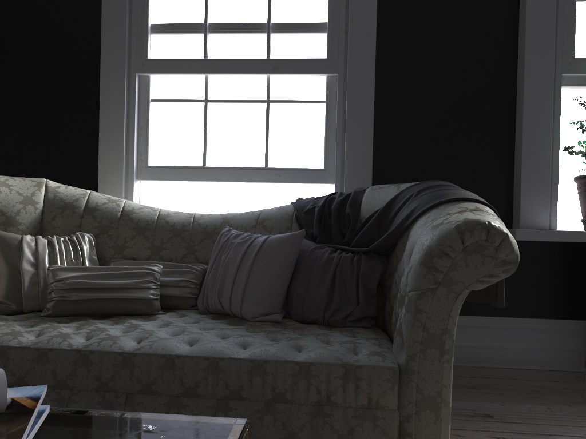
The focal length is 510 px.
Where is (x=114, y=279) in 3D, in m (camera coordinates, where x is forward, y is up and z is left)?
(2.43, -0.24, 0.85)

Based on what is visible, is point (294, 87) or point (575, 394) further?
point (294, 87)

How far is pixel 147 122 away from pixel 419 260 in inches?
93.9

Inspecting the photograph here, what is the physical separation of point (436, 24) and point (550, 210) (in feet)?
4.68

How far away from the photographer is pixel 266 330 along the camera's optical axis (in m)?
2.19

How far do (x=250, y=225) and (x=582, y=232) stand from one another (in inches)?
77.7

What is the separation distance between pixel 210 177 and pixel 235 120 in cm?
42

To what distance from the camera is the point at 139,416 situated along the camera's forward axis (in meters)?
0.89

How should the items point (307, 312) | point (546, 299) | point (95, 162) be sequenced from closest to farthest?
point (307, 312) < point (546, 299) < point (95, 162)

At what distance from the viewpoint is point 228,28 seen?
3408 mm

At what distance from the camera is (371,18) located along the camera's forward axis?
327 cm

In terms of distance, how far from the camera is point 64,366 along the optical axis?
1.89 m

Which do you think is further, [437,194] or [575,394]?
[575,394]

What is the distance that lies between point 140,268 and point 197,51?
5.51ft

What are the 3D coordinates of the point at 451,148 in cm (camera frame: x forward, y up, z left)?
(337, 54, -106)

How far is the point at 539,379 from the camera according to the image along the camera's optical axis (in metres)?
3.09

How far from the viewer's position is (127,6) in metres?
3.42

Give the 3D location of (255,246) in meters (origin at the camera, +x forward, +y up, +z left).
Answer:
(2.46, -0.08, 0.18)

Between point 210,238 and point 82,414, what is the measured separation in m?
1.96

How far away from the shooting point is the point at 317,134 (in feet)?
11.2

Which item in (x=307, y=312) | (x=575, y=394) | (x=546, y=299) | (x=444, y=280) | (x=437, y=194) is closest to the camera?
(x=444, y=280)

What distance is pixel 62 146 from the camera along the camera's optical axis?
360 centimetres
